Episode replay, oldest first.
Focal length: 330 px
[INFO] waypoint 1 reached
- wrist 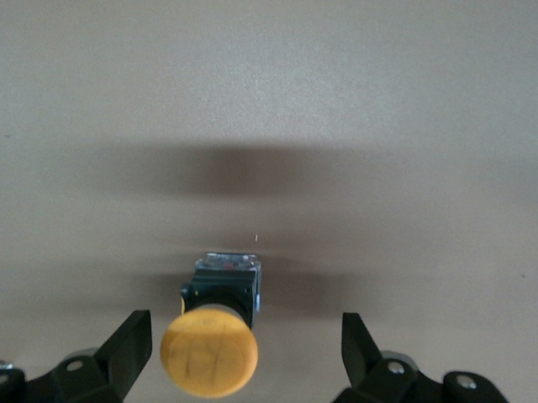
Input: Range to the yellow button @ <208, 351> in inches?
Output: 4.8in
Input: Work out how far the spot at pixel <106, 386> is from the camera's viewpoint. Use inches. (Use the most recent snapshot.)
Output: 3.6in
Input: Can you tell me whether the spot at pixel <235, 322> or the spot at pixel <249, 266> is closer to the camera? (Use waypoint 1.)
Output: the spot at pixel <235, 322>
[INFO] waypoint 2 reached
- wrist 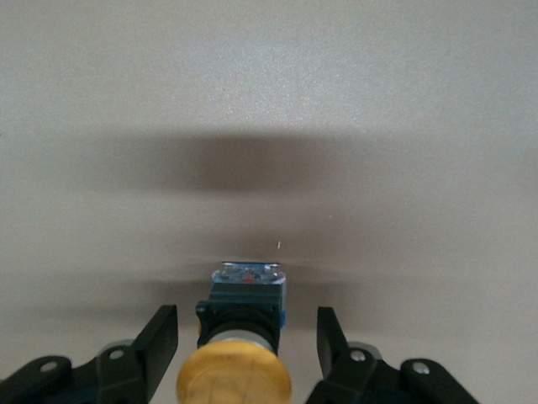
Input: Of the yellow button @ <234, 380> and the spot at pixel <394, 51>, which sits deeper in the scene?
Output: the spot at pixel <394, 51>
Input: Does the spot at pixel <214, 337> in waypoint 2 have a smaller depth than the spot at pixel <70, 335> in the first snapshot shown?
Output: yes
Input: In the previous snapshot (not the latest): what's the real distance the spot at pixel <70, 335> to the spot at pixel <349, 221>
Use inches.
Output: 7.5in
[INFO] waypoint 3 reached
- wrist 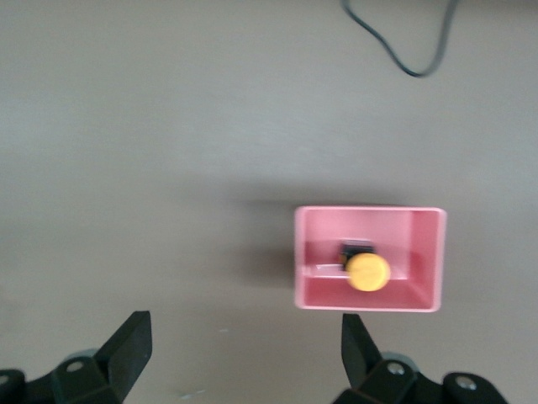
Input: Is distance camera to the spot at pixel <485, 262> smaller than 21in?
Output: yes
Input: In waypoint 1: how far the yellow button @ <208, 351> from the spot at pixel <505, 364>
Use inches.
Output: 8.2in
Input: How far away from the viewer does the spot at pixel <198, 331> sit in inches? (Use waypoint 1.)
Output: 4.8in
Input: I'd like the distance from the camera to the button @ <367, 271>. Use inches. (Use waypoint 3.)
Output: 12.8in
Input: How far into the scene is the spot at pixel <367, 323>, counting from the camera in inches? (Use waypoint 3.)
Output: 16.3in
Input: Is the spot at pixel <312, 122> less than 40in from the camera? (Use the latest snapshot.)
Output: yes
